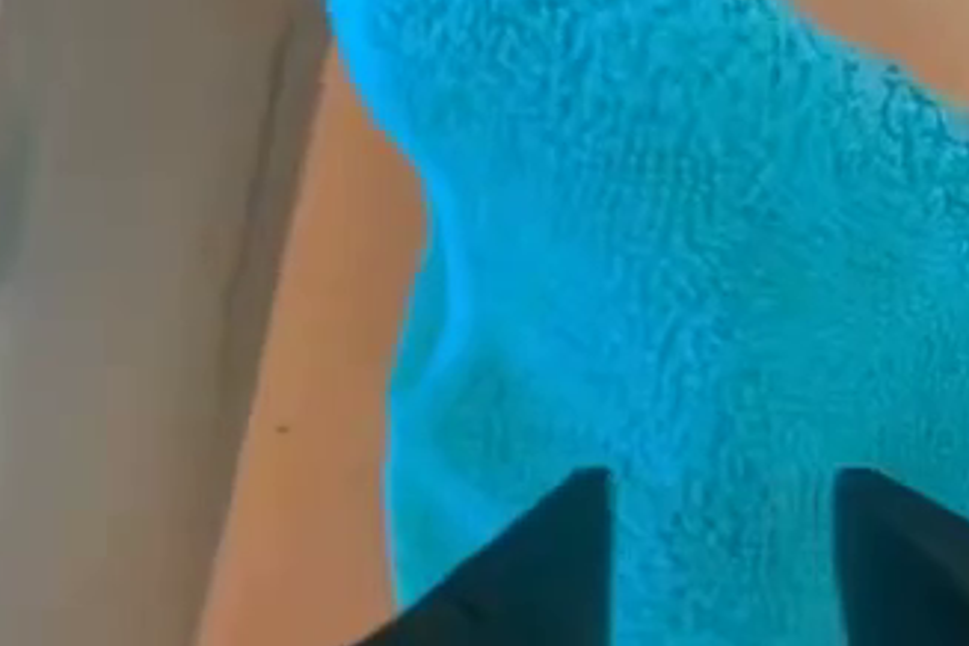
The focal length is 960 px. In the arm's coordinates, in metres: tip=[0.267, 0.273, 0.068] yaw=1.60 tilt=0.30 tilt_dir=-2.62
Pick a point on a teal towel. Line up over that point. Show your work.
Teal towel: at (715, 306)
Where the gripper would land: (745, 396)
Gap right in the image ≈ -0.001 m
Gap up in the image ≈ 0.021 m
Image right, in the arm's axes = (cos(yaw), sin(yaw)) = (cos(1.60), sin(1.60)) = (-0.029, 1.000)
Image up, in the arm's axes = (-sin(yaw), cos(yaw)) = (-1.000, -0.029)
Move = gap right · image right + gap up · image up = -0.001 · (-0.029, 1.000) + 0.021 · (-1.000, -0.029) = (-0.021, -0.002) m
Target = tip + move = (0.267, 0.273) + (-0.021, -0.002) = (0.246, 0.271) m
Length of the move = √((-0.021)² + (-0.002)²) = 0.021 m
Lined up before moving (within 0.02 m)? 0.021 ≥ 0.02, so no
